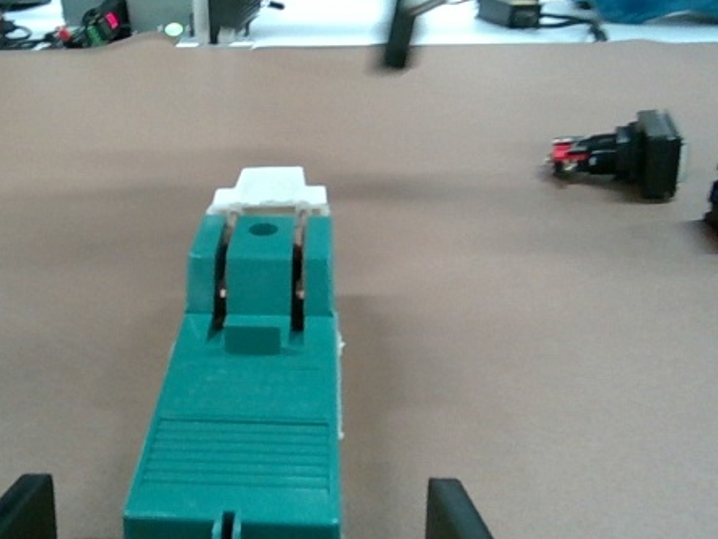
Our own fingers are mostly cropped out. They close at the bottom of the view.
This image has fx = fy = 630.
the load switch at 241,449 from gripper fingertips (centimeters)	3.8
